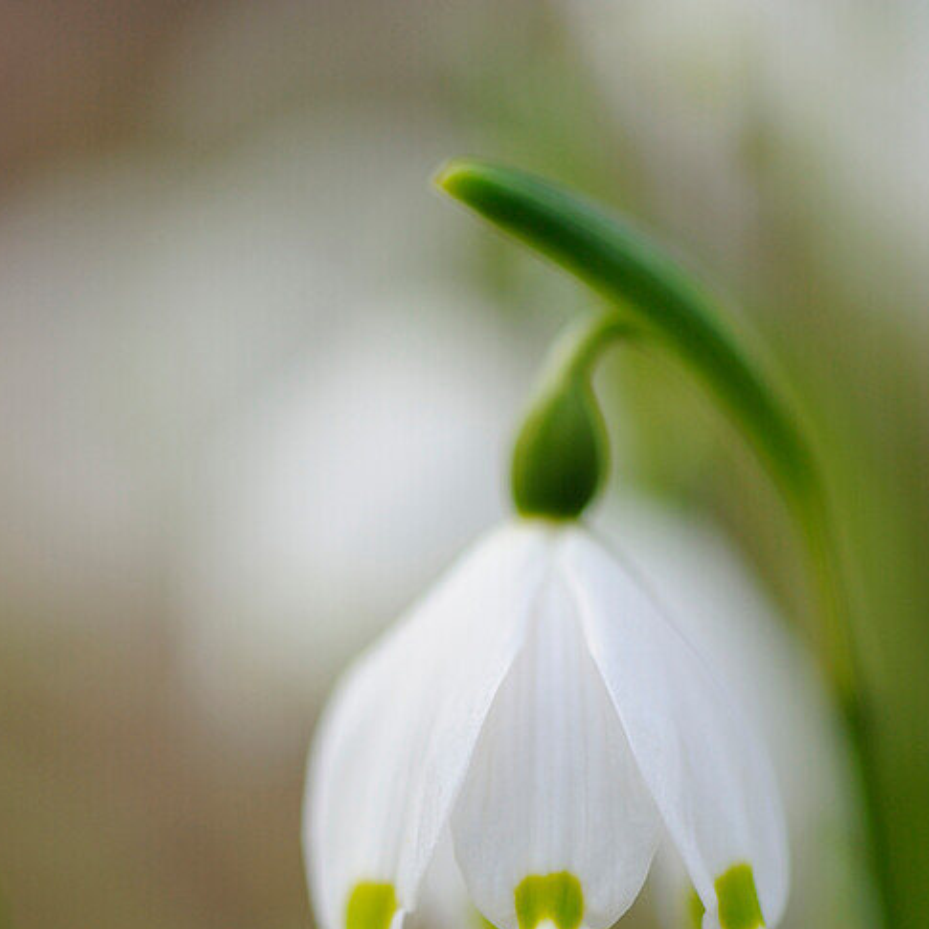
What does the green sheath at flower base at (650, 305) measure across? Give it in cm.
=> 0.3 centimetres
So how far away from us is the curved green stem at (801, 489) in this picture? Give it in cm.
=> 14.3 centimetres
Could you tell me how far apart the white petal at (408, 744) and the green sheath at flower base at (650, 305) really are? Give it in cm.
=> 2.3 centimetres
